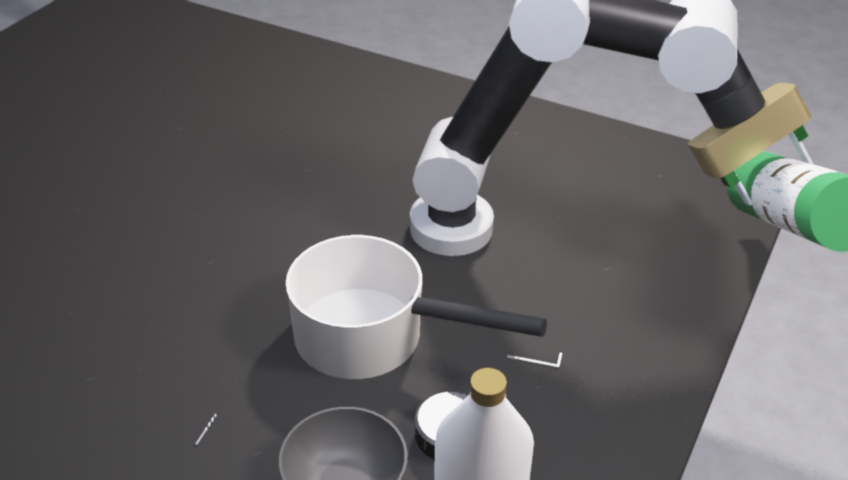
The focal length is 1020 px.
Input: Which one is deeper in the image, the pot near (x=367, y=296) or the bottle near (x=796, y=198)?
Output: pot
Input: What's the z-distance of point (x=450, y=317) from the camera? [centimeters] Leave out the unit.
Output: 123
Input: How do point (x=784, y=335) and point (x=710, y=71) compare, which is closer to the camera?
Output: point (x=710, y=71)
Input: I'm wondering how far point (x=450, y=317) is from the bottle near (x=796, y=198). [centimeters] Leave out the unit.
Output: 43
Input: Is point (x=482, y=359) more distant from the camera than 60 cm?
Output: yes
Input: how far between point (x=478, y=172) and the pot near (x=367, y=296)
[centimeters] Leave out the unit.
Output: 23
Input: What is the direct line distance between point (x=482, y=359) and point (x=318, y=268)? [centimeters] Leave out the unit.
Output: 25
